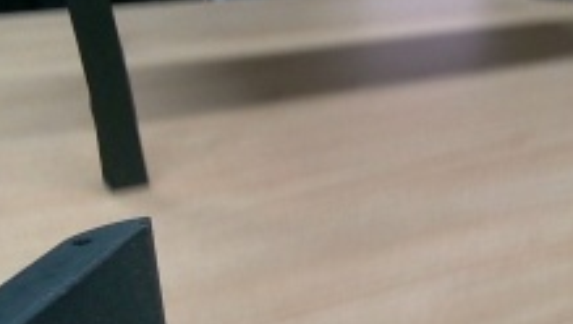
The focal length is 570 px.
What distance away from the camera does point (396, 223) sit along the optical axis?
231 mm

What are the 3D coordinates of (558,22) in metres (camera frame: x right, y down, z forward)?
(0.236, -0.123, 0.474)

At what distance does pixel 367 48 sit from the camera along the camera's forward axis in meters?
0.431

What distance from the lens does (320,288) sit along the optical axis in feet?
0.655

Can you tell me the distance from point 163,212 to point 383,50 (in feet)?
0.784

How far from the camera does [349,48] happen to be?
0.433 meters

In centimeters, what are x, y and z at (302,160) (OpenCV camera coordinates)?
(0.8, 0.0, 28.3)

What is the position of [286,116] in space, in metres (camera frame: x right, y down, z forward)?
(0.001, -0.026, 0.331)

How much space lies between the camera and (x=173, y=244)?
0.754 feet

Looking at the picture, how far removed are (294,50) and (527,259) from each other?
27.2cm

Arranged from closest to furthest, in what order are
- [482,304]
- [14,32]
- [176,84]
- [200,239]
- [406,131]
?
[482,304] → [200,239] → [406,131] → [176,84] → [14,32]

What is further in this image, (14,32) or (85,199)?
(14,32)

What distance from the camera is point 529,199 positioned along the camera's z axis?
239 mm

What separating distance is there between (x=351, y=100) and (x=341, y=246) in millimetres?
146

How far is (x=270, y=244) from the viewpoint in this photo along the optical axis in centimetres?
22.5

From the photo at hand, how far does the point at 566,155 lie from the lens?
0.271 metres

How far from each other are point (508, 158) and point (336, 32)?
0.760 feet

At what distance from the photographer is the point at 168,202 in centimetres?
25.7

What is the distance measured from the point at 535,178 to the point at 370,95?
4.99 inches

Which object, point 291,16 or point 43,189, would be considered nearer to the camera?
point 43,189

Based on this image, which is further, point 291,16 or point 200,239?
point 291,16

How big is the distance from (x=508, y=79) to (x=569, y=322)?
22.5 cm

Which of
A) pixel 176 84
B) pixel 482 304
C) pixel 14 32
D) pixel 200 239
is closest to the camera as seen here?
pixel 482 304
